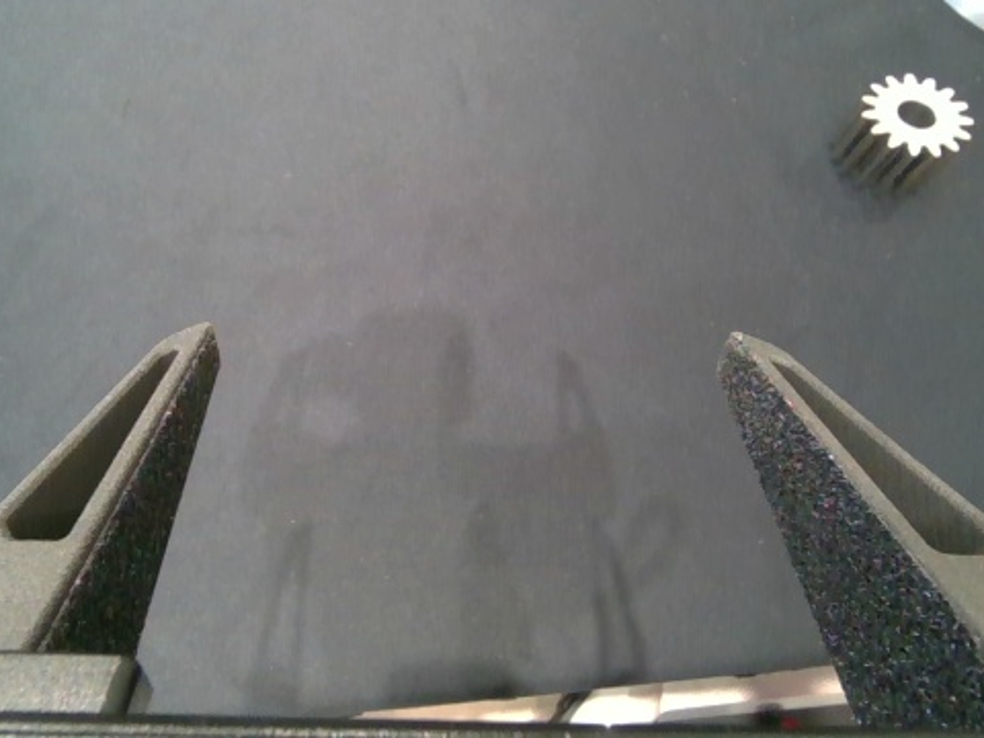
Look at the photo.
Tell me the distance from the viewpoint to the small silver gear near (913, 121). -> approx. 0.270 m
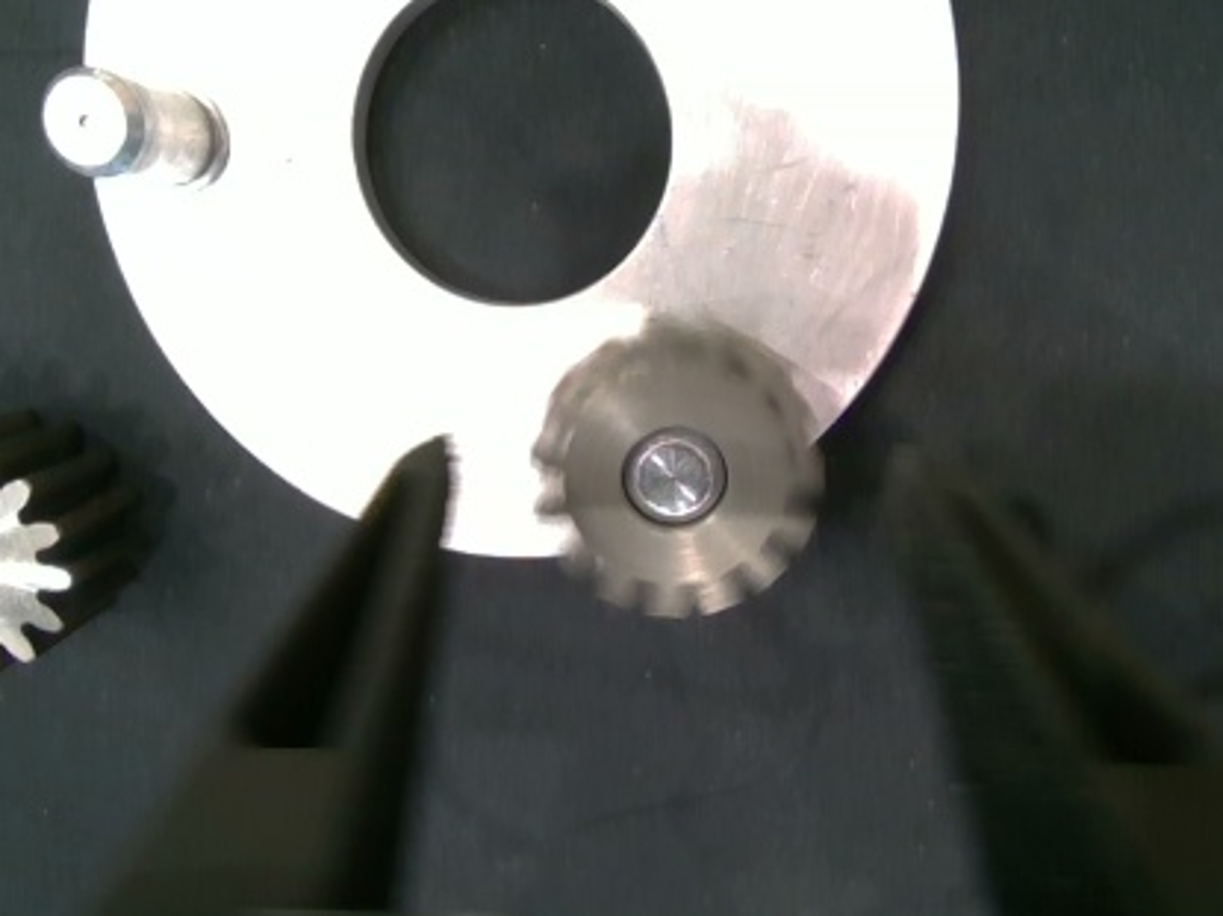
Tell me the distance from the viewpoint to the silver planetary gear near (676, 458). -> approx. 0.127 m
